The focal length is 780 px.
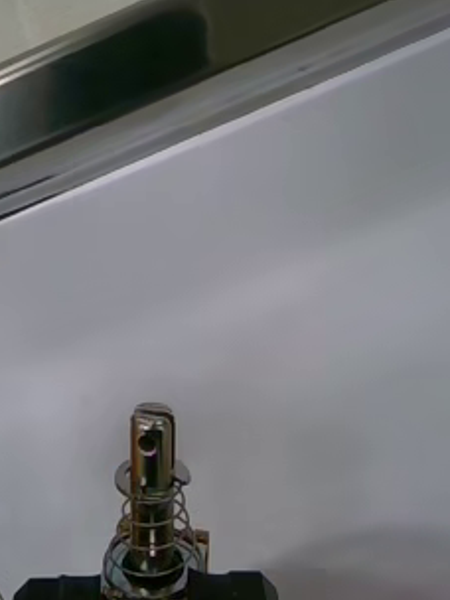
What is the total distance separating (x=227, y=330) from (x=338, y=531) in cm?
4.5

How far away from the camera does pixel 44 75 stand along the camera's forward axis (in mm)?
91

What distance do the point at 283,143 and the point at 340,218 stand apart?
0.016 meters

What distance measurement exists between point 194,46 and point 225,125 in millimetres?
31

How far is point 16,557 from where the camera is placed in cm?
14.2

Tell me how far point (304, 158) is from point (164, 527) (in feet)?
0.203

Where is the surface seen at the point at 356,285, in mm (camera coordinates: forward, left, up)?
(135, -22, 3)

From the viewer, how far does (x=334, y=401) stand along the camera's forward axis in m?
0.141

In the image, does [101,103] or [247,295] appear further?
[247,295]

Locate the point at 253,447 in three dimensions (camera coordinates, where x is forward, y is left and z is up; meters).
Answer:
(0.142, -0.005, -0.026)

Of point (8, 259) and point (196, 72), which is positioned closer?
point (196, 72)

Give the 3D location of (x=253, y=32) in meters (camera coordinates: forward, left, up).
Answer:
(0.093, -0.003, 0.033)

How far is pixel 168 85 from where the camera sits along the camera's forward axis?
94 mm

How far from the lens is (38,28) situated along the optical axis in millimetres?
118

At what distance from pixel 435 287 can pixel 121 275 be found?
0.054 meters

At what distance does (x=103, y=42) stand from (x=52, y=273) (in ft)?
0.156

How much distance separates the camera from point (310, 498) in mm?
146

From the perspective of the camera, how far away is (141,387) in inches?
5.33

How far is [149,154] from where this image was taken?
0.123 meters

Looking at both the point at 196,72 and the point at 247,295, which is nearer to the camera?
the point at 196,72

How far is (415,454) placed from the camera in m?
0.147
